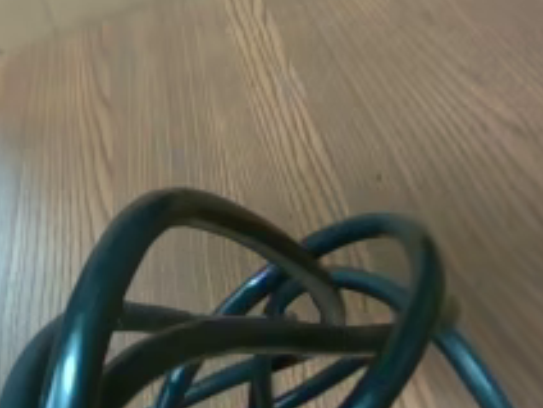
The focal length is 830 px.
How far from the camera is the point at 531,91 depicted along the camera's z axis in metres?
0.639

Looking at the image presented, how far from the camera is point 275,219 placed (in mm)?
584

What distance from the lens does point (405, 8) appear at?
0.777 meters

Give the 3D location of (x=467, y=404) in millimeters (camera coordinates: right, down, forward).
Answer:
(91, 97, 448)

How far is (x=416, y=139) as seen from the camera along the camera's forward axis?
24.57 inches

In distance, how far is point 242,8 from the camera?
859mm

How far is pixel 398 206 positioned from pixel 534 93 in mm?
142

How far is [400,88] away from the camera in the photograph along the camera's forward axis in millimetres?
679

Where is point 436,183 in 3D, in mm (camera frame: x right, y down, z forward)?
(101, -14, 582)

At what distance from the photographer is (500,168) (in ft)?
1.906

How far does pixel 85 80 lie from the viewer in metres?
0.809

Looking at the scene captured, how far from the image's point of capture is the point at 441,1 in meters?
0.775

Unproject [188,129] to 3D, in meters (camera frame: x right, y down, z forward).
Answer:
(-0.070, -0.062, 0.699)
